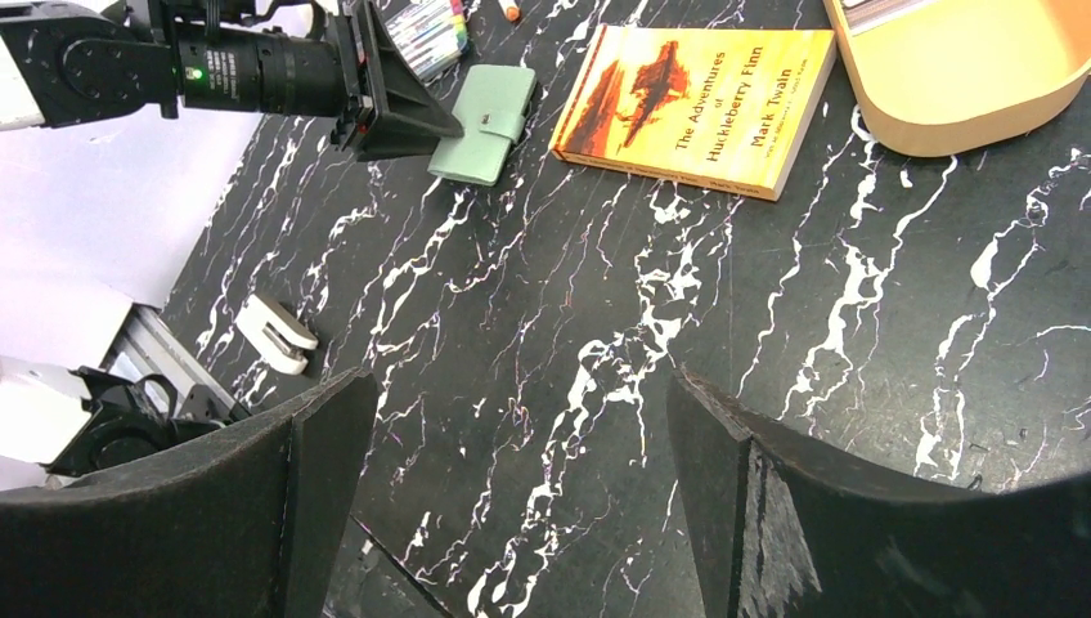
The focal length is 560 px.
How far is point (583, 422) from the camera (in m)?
0.375
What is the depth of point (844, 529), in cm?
6.4
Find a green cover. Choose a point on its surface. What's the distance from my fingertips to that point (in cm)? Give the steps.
Where the fingertips would meet: at (516, 381), depth ≈ 14.9 cm
Green cover: at (494, 97), depth ≈ 48.2 cm
Forward = object depth − fingertip depth = 48.2 − 14.9 = 33.3 cm
Right of the fingertips ≈ -3.7 cm
Down from the fingertips ≈ -20.6 cm
Straight-line distance = √(forward² + right² + down²) = √(33.3² + (-3.7)² + (-20.6)²) = 39.3 cm
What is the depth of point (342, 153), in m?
0.594
